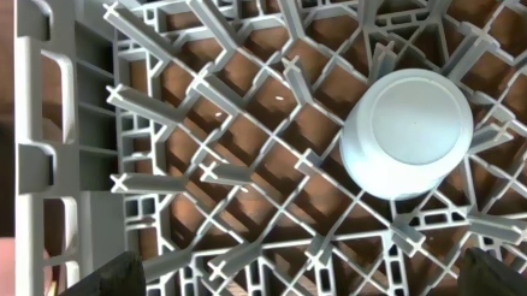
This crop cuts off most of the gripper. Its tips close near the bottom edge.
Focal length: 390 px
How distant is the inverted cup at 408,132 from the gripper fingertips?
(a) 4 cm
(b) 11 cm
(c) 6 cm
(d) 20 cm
b
